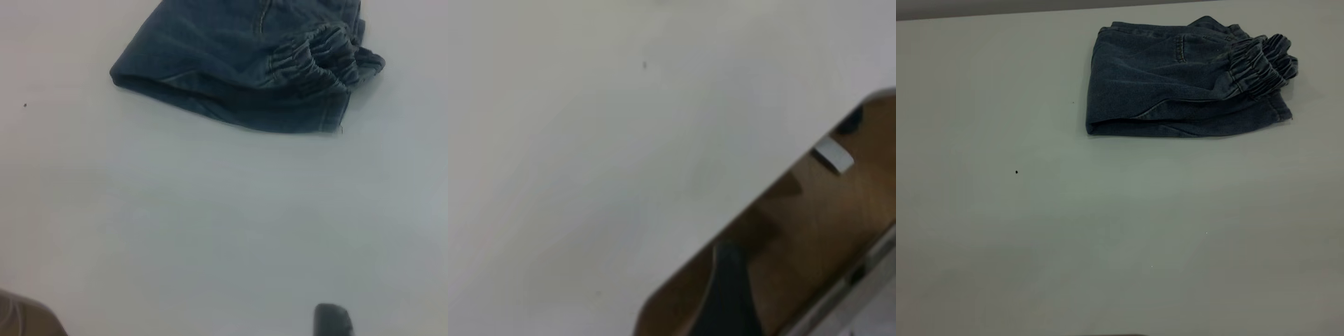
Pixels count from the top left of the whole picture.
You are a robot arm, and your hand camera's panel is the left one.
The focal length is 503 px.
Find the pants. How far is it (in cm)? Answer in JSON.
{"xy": [225, 58], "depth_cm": 51.7}
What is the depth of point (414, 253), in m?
0.457
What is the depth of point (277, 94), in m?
0.521
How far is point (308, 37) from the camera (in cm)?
48.6
